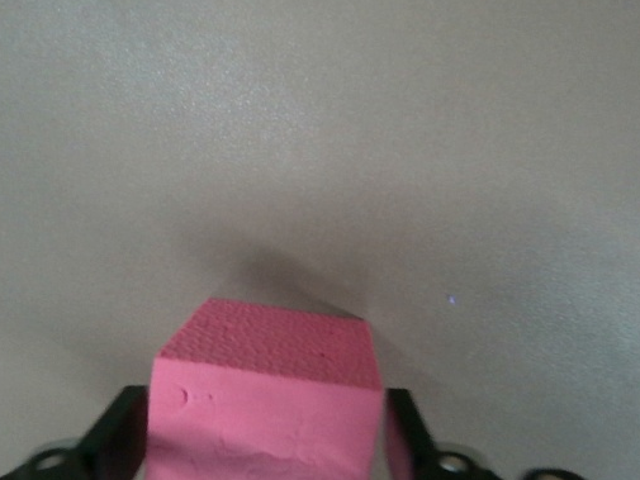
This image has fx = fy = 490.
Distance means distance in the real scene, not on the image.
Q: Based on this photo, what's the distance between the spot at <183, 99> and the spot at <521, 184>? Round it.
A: 12cm.
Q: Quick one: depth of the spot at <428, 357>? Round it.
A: 18cm.
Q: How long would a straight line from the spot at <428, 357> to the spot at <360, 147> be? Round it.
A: 8cm.
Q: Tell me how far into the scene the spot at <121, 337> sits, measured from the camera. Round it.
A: 18cm.
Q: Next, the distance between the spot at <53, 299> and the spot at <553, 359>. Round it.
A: 19cm.
